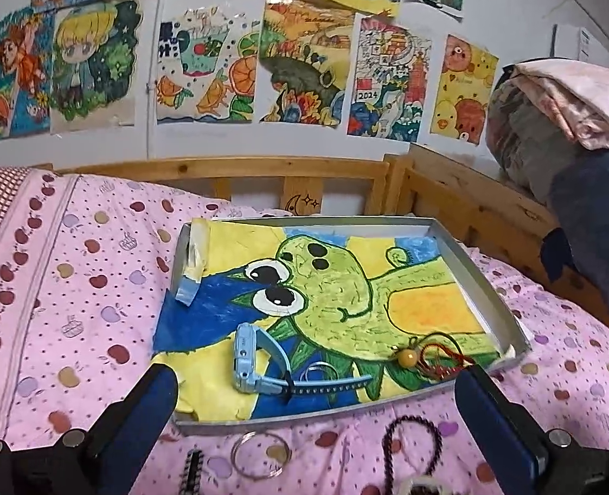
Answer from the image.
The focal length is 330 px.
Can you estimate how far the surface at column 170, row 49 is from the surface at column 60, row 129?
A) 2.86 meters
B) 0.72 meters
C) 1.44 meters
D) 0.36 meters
D
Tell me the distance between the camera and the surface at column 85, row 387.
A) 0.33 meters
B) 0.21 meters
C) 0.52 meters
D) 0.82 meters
B
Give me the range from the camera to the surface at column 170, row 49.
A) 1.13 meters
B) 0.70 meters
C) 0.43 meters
B
